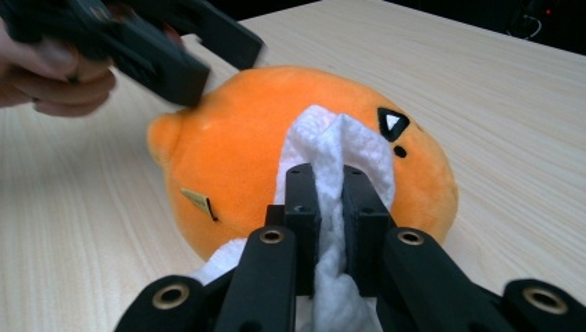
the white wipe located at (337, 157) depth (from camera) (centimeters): 9
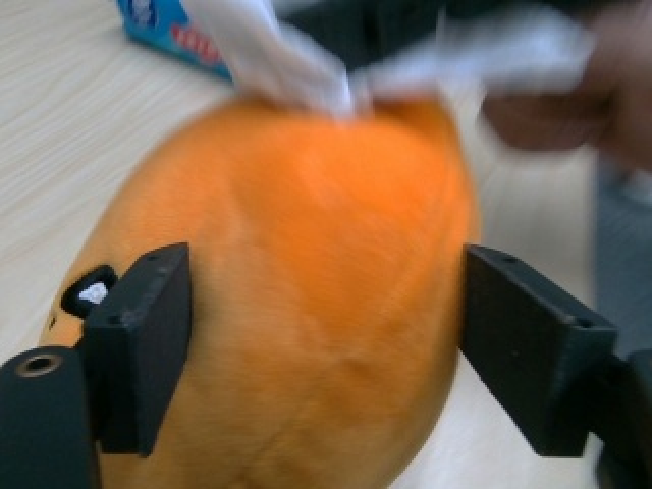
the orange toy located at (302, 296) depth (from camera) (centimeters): 8
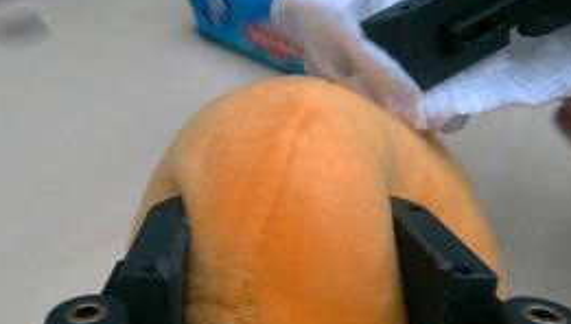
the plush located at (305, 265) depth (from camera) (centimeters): 8
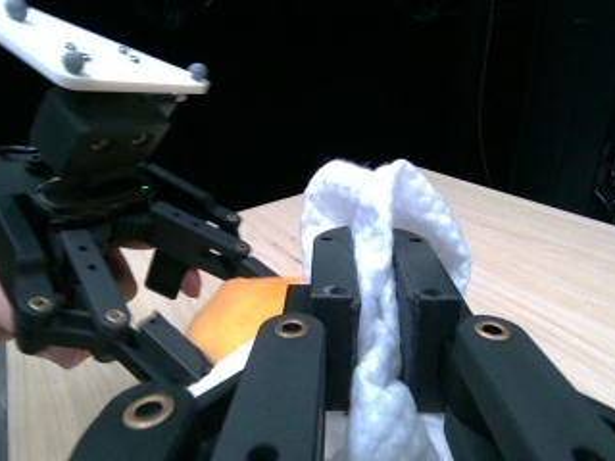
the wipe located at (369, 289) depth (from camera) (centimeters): 9
